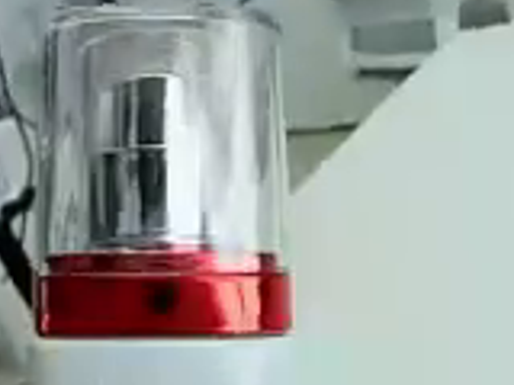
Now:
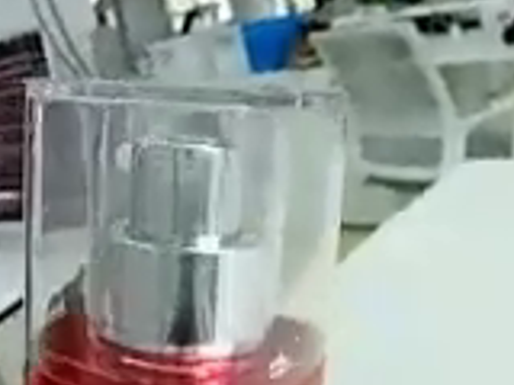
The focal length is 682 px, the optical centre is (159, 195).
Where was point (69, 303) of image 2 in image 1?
moved
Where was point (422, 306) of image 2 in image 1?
[416, 213]
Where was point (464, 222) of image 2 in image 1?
[463, 108]
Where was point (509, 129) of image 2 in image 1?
out of view
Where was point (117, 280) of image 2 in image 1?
moved
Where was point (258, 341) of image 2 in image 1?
moved
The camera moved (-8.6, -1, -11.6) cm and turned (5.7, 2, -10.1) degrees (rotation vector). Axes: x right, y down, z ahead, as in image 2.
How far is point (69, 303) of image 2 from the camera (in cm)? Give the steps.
Same point in image 1: it moved, so can't triangulate
Depth by eye ≈ 9.1 cm
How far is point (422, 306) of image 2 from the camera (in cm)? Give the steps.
Same point in image 1: (416, 213)
Lens distortion: too large to triangulate
Depth by eye ≈ 68.2 cm
